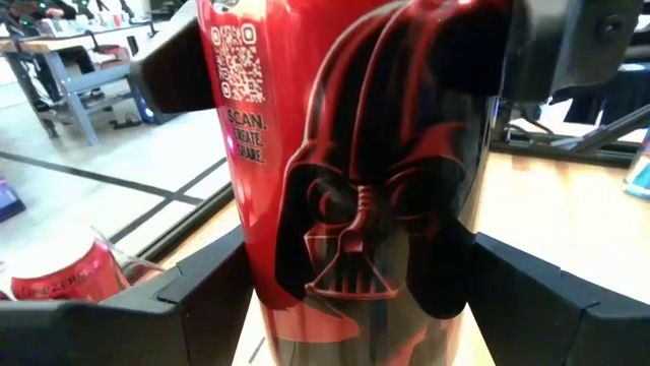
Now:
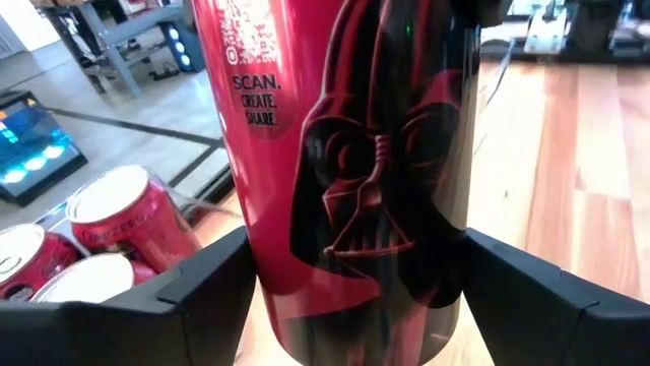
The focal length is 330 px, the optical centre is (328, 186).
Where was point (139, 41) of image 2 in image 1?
[103, 90]
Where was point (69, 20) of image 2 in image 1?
[30, 65]
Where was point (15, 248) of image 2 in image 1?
out of view
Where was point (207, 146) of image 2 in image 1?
[162, 198]
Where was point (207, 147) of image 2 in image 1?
[162, 199]
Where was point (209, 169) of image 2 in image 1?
[161, 223]
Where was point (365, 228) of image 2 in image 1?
moved
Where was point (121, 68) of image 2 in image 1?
[80, 115]
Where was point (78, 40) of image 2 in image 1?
[37, 84]
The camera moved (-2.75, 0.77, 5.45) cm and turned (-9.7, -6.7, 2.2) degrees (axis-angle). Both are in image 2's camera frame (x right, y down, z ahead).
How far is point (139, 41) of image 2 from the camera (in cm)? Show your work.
Same point in image 1: (103, 90)
Lens distortion: small
Corrected for the turn = (103, 90) rotated by (9.7, 6.7, -2.2) degrees = (140, 43)
Shift in y = 43 − 41 = 2 px, too small to triangulate
Depth ≈ 325.0 cm
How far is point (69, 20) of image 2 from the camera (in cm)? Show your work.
Same point in image 1: (30, 65)
Lens distortion: small
Corrected for the turn = (30, 65) rotated by (9.7, 6.7, -2.2) degrees = (70, 23)
Shift in y = 23 − 20 = 3 px, too small to triangulate
Depth ≈ 274.0 cm
